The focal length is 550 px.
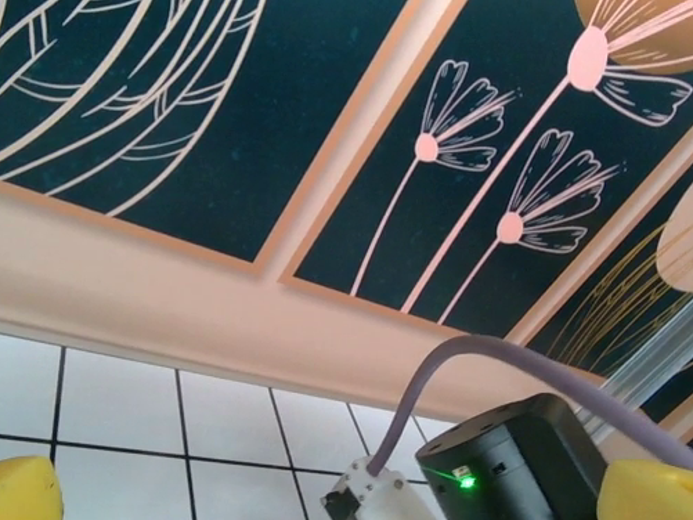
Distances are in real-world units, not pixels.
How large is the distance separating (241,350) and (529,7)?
1.314ft

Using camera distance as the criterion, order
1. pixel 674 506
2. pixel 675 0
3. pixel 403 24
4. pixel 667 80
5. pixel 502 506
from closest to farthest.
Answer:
pixel 674 506, pixel 502 506, pixel 403 24, pixel 675 0, pixel 667 80

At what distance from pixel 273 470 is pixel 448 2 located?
405mm

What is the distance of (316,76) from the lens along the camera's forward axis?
0.425 m

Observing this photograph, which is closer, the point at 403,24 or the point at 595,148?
the point at 403,24

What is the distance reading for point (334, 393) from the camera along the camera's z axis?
0.605m

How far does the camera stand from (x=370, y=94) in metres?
0.448

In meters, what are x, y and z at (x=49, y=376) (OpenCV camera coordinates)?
(-0.232, 0.091, 0.411)

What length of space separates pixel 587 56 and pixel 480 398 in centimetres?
43.9

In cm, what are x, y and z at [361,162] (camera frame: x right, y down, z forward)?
(1.3, -8.4, 48.0)

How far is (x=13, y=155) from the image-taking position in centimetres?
38.4

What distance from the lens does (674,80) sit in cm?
53.9

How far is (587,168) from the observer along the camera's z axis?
22.36 inches

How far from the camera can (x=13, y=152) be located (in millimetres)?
383

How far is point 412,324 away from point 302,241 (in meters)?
0.185

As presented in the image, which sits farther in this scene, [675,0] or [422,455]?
[675,0]

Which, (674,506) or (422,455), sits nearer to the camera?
(674,506)

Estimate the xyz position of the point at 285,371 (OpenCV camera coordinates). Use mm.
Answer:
(-66, 120, 583)

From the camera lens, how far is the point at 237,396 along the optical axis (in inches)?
20.15

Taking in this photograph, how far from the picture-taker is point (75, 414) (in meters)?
0.397

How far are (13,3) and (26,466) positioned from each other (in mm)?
356

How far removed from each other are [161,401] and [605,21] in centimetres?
49.6

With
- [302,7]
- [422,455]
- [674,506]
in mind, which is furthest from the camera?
[302,7]
